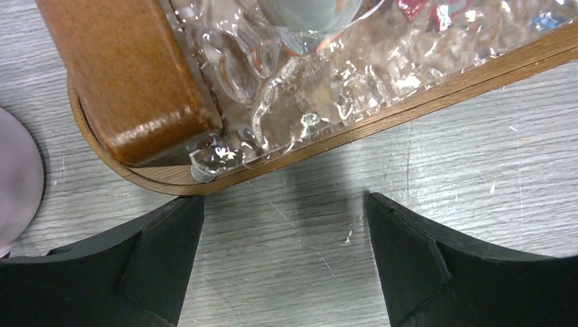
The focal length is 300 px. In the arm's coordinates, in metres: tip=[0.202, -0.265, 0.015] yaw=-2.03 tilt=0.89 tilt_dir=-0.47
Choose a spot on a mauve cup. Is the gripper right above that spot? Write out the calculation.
Mauve cup: at (20, 161)
Going straight down, the gripper lands at: (283, 199)
Gap right in the picture ≈ -0.125 m
Gap up in the picture ≈ 0.018 m
Picture right, in the arm's axes = (cos(yaw), sin(yaw)) = (cos(-2.03), sin(-2.03)) = (-0.443, -0.896)
Picture up, in the arm's axes = (-sin(yaw), cos(yaw)) = (0.896, -0.443)
Move = gap right * picture right + gap up * picture up = -0.125 * (-0.443, -0.896) + 0.018 * (0.896, -0.443) = (0.072, 0.104) m
Goal = tip + move = (0.202, -0.265) + (0.072, 0.104) = (0.274, -0.161) m
Distance to move = sqrt(0.072^2 + 0.104^2) = 0.126 m
Lined up (within 0.02 m)? 0.126 >= 0.02, so no
